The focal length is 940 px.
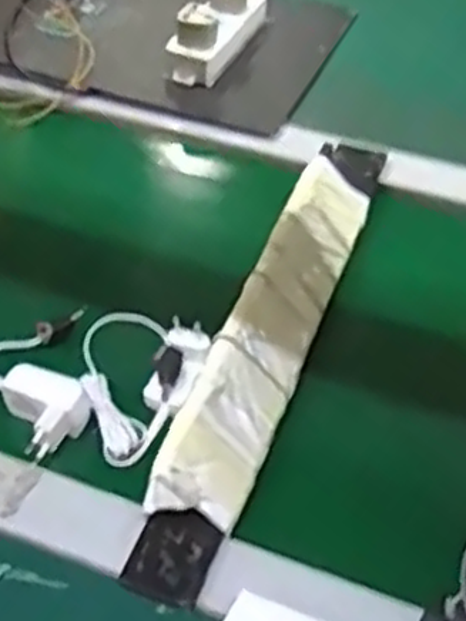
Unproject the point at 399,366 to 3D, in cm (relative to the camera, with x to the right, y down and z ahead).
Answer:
(12.2, 4.1, 68.7)

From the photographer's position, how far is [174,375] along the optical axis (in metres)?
0.678

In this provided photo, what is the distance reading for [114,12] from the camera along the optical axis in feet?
3.497

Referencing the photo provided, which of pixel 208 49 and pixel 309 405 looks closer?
pixel 309 405

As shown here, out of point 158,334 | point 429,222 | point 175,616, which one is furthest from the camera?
point 429,222

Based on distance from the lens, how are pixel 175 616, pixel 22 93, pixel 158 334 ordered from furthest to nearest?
pixel 22 93
pixel 158 334
pixel 175 616

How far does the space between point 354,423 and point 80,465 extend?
0.198 m

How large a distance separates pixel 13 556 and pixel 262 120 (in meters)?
0.520

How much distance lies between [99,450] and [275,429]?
0.128 m

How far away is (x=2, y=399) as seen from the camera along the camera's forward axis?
26.51 inches

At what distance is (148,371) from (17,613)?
0.637ft

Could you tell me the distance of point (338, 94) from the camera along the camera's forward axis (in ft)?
3.212

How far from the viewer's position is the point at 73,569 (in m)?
0.583

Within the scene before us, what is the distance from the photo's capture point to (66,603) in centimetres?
57.0

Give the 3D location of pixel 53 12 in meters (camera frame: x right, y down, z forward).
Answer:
(-0.198, -0.329, 1.032)

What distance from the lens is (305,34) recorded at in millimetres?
1043

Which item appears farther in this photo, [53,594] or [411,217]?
[411,217]

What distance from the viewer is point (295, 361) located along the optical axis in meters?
0.692

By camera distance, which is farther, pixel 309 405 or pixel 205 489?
pixel 309 405

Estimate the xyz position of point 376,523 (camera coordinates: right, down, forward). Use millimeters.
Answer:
(95, 140, 617)

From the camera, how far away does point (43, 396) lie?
2.135ft

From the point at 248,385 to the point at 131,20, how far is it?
583 millimetres

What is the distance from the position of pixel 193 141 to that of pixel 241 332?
1.011 feet
